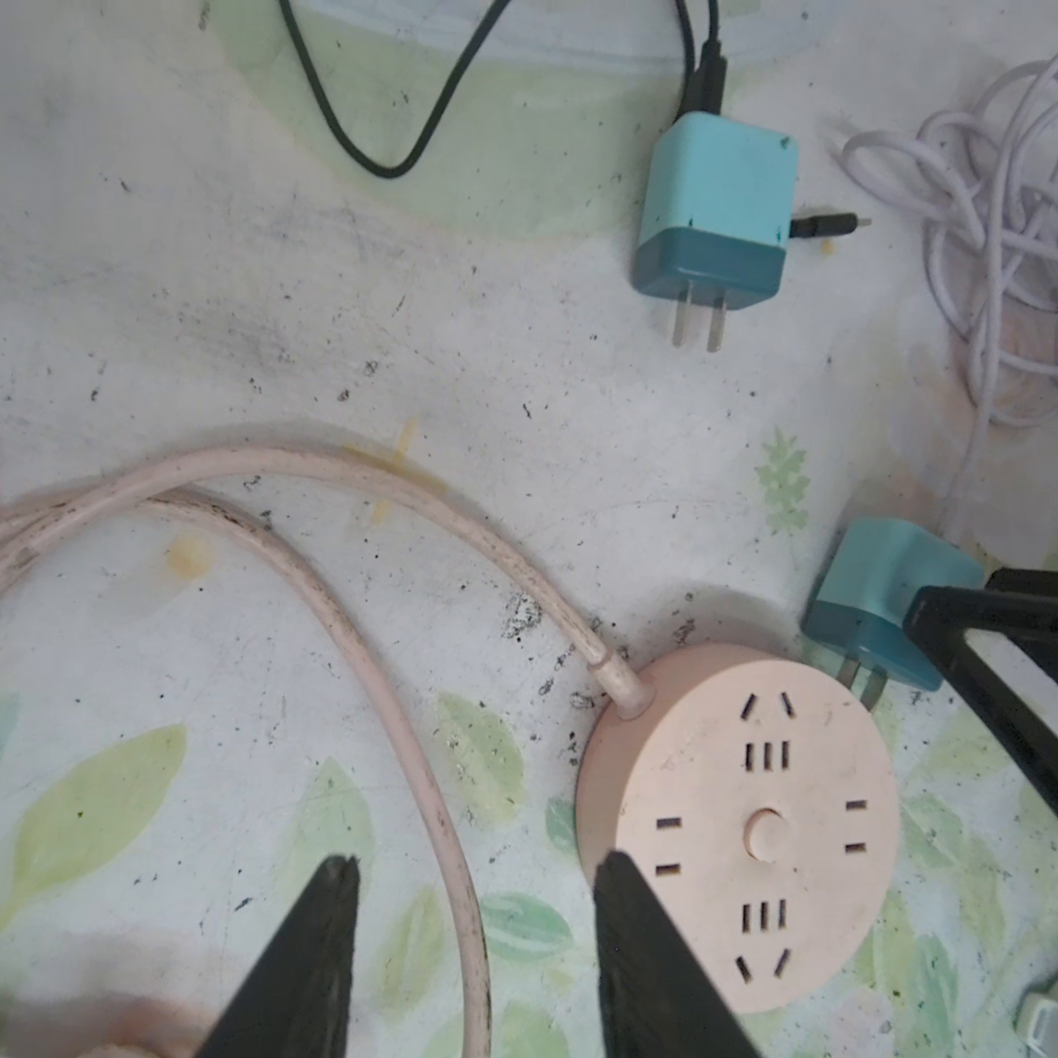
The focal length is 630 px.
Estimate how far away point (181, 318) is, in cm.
17.8
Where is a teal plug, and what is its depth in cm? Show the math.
Location: (888, 560)
Opposite edges: (867, 664), (923, 529)
Apparent span = √((923 - 867)² + (664 - 529)²) = 146 px
Actual span ≈ 4.6 cm
Distance from the camera = focal length × actual span / apparent span = 630 × 4.6 / 146 = 19.8 cm
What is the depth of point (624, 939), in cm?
7.7
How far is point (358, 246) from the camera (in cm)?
19.1
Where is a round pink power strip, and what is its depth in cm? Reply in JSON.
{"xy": [739, 788], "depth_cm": 18.8}
